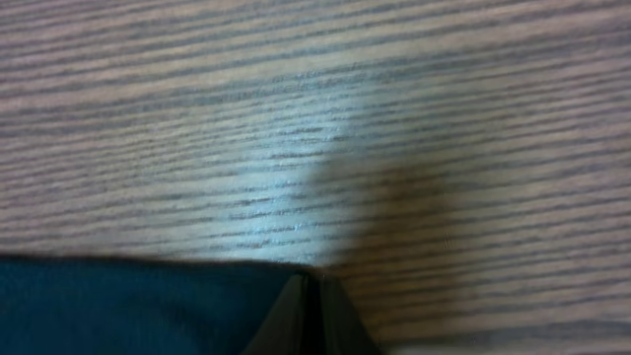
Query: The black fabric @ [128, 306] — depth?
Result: ~4.1 inches.
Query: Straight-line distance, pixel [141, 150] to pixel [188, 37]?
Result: ~1.6 inches.
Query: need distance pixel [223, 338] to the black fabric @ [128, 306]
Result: ~1.3 inches.
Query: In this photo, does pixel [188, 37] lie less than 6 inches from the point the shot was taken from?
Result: Yes.
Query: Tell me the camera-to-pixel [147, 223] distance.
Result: ~4.2 inches.
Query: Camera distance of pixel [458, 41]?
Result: ~3.9 inches.
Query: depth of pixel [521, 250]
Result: ~3.7 inches.
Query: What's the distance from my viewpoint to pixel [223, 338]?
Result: ~4.0 inches.
